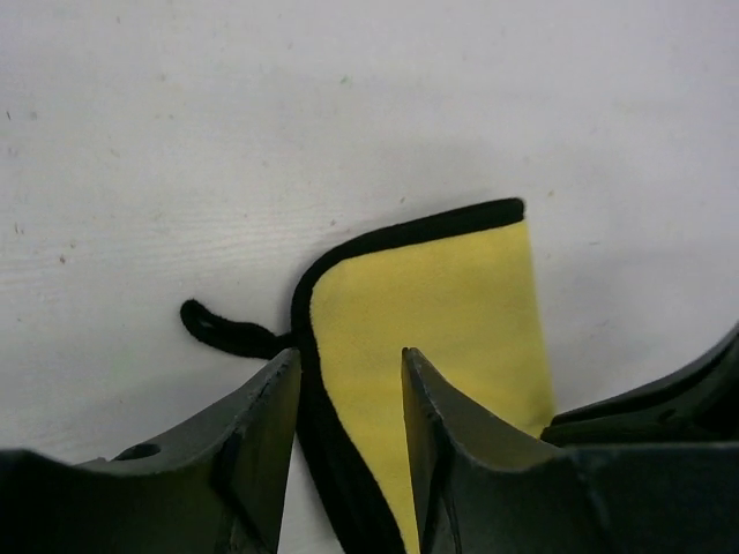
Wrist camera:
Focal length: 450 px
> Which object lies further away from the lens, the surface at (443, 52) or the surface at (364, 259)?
The surface at (443, 52), it's more distant.
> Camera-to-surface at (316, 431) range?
I'd say 20.6 centimetres.
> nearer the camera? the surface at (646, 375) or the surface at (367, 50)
the surface at (367, 50)
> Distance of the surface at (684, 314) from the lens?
It's roughly 36.7 centimetres from the lens.
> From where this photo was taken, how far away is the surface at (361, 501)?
Roughly 21.5 centimetres.
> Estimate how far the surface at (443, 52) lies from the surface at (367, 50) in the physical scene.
Estimated: 5.2 centimetres.
